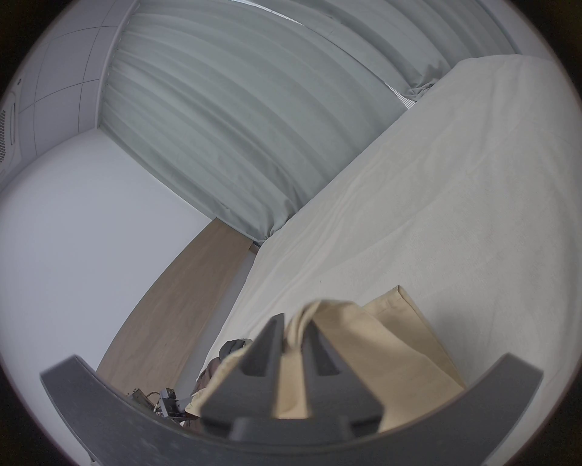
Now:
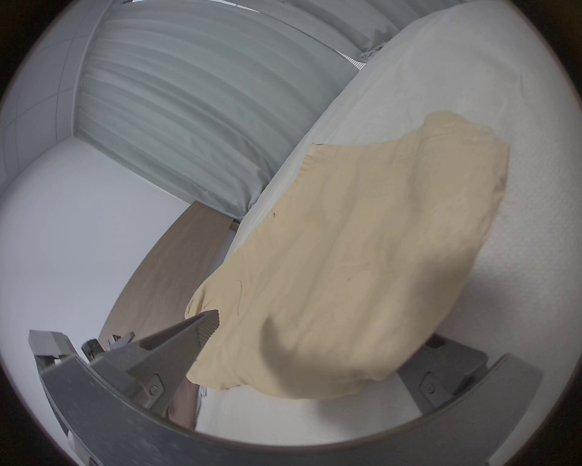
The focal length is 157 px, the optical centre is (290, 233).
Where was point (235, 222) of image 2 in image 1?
[254, 244]
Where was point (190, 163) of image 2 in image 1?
[215, 180]
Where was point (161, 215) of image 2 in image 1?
[180, 229]
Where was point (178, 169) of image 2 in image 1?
[202, 184]
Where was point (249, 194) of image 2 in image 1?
[273, 220]
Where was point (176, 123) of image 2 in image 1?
[205, 137]
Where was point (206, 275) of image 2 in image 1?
[221, 300]
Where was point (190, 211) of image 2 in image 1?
[210, 229]
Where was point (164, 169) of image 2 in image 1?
[187, 181]
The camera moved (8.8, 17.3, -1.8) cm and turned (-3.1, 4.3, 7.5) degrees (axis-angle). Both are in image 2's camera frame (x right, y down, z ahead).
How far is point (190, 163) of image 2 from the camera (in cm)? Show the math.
Match in image 1: (215, 180)
Lens distortion: too large to triangulate
Depth ≈ 105.1 cm
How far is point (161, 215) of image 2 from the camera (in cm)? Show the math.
Match in image 1: (180, 229)
Lens distortion: too large to triangulate
Depth ≈ 104.0 cm
